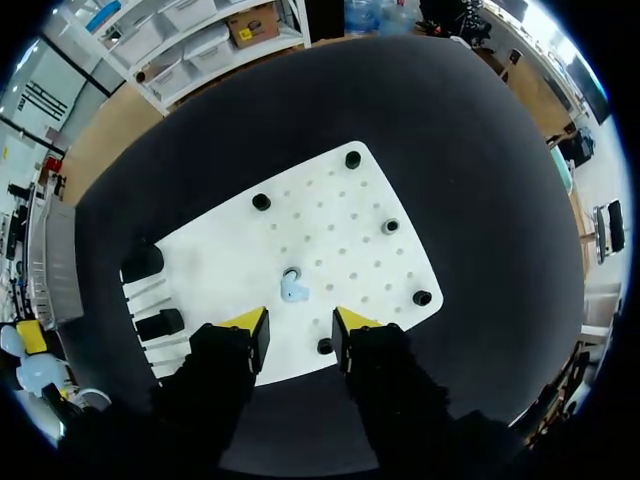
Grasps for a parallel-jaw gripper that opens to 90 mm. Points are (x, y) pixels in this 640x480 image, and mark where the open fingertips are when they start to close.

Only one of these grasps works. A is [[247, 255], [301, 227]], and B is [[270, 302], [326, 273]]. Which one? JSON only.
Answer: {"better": "B", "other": "misses"}

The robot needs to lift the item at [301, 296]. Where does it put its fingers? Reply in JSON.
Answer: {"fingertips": [[274, 301], [313, 267]]}

